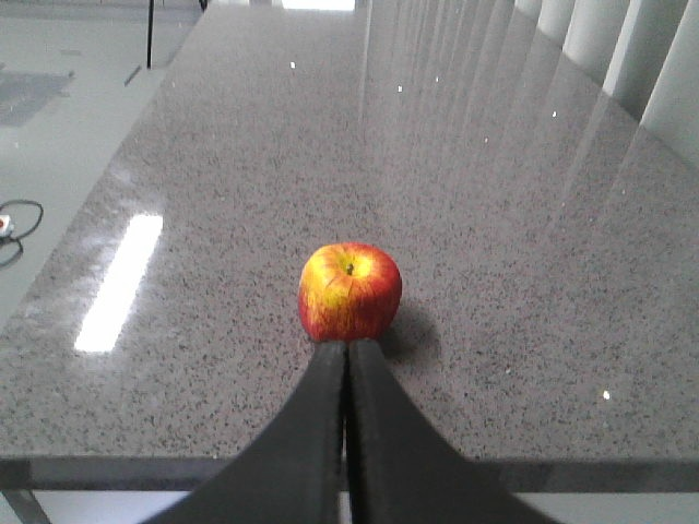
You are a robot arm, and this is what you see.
For point (x=33, y=227) and point (x=138, y=214), how much farther from the camera is the first (m)? A rough figure will do. Answer in a sentence.
Answer: I'd say 1.35 metres.
how far past point (x=296, y=395) is point (x=89, y=133), depth-wise
Measure in m. A rough figure will do. Tell me briefly.
Answer: 2.32 metres behind.
Please tell me the depth of point (x=548, y=162) as seen from the camera. Measure in m. A rough figure will do. Answer in a sentence.
Answer: It's about 0.64 metres away.
From the camera's viewpoint, is point (x=163, y=424) closer in than point (x=687, y=234)?
Answer: Yes.
what is distance between point (x=138, y=214) and point (x=296, y=395)
Measure in m. A rough figure will do. Tell me briefly.
Answer: ~0.45 metres
how far away is point (x=163, y=424) from point (x=33, y=227)
Measure in m. A rough figure will do. Answer in a sentence.
Answer: It comes to 1.81 metres.
